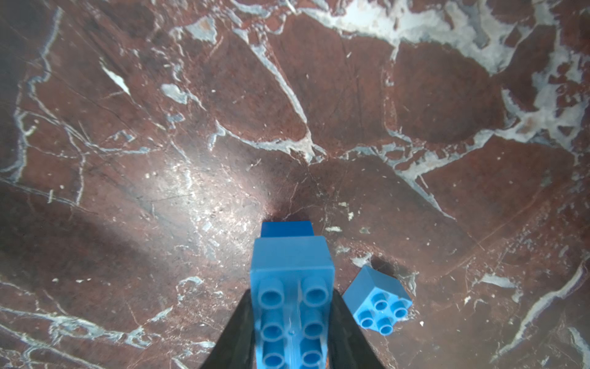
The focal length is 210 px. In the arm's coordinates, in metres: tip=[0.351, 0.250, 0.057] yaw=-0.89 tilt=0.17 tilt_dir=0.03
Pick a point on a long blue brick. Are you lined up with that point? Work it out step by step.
Long blue brick: pixel (292, 288)
Where the gripper would land: (291, 299)
Offset right in the image ~ -0.001 m
Offset up in the image ~ 0.016 m
Image right, in the arm's axes = (cos(yaw), sin(yaw)) = (cos(-0.89), sin(-0.89)) = (0.629, -0.777)
Image up, in the arm's axes = (-sin(yaw), cos(yaw)) = (0.777, 0.629)
Move = offset right * image right + offset up * image up = -0.001 * (0.629, -0.777) + 0.016 * (0.777, 0.629) = (0.012, 0.011) m
Target = tip + move = (0.351, 0.250) + (0.012, 0.011) = (0.363, 0.261) m
Length of the move = sqrt(0.012**2 + 0.011**2) = 0.016 m
Lined up (within 0.02 m)? 0.016 < 0.02, so yes
